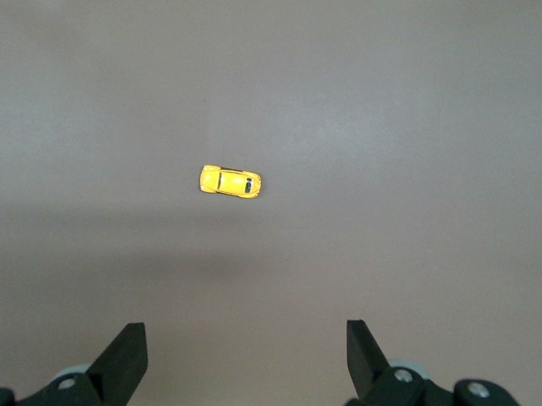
measured depth of point x=40, y=81 (mm): 593
point x=123, y=291 / point x=133, y=85 distance (mm): 373
camera depth of point x=190, y=312 (mm): 634
